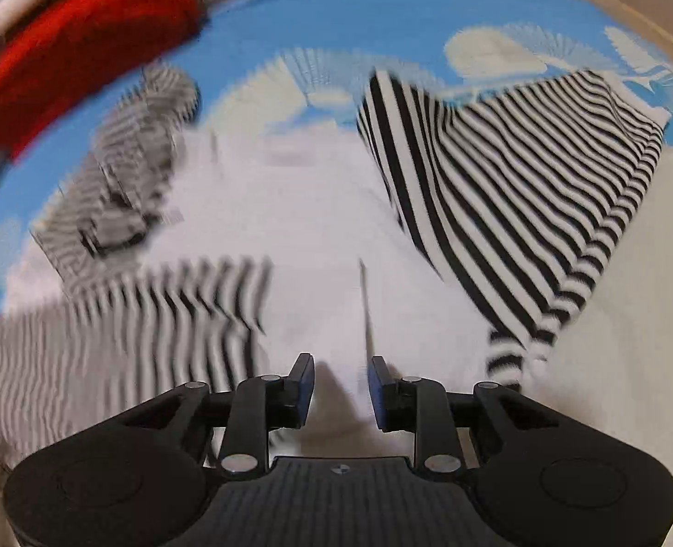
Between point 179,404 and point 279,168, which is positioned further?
point 279,168

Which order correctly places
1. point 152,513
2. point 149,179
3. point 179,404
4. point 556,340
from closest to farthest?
point 152,513, point 179,404, point 556,340, point 149,179

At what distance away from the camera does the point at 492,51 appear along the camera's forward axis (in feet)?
1.040

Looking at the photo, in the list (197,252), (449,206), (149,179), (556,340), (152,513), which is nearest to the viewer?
(152,513)

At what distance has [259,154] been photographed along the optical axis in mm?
279

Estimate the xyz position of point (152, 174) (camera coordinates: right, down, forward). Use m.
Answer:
(-0.169, -0.091, 0.274)

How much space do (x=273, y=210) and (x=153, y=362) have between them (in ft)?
0.444

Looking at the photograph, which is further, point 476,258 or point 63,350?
point 63,350

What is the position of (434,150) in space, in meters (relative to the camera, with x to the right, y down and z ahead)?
(0.064, -0.081, 0.208)

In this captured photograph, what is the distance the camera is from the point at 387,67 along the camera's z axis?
323 millimetres

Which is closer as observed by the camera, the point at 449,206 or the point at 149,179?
the point at 449,206

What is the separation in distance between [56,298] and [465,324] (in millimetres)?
347

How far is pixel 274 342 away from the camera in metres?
0.189

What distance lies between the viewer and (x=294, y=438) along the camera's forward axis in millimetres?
158

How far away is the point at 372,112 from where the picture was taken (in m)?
0.200

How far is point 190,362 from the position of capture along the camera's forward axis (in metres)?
0.193

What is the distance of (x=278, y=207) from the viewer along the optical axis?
243mm

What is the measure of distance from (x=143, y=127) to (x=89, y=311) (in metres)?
0.223

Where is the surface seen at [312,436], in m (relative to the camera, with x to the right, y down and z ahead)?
(-0.012, 0.081, 0.158)

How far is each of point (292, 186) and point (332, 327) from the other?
11.9 cm

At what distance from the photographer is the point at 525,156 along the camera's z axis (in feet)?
0.699

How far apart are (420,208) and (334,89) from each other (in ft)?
0.682

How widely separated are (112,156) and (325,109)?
243mm
